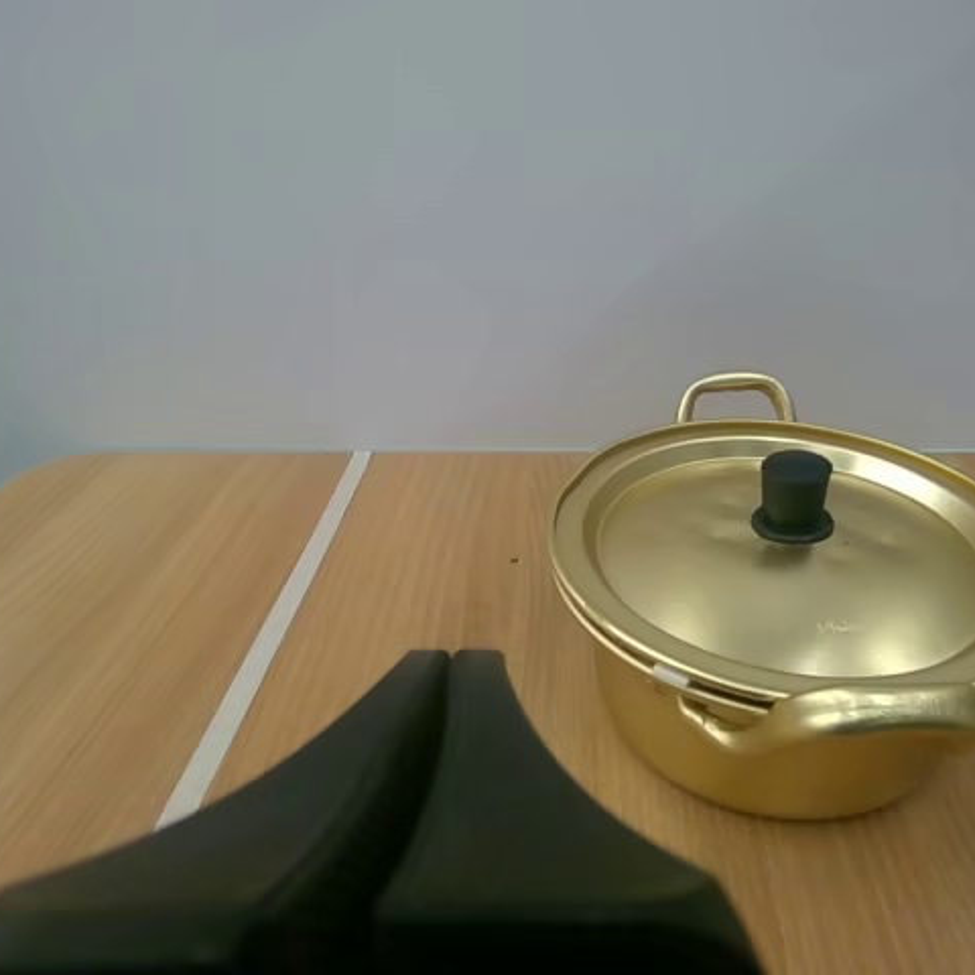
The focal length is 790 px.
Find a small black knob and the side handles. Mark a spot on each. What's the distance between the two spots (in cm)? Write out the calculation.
Small black knob: pixel (793, 494), depth ≈ 26.0 cm
Side handles: pixel (864, 716), depth ≈ 20.2 cm
Difference across the image ≈ 5.6 cm
Depth difference = 26.0 - 20.2 = 5.8 cm
Distance = √(difference across the image² + depth difference²) = √(5.6² + 5.8²) = 8.1 cm
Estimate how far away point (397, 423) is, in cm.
49.4
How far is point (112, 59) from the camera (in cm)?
39.0
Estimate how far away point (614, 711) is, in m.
0.284
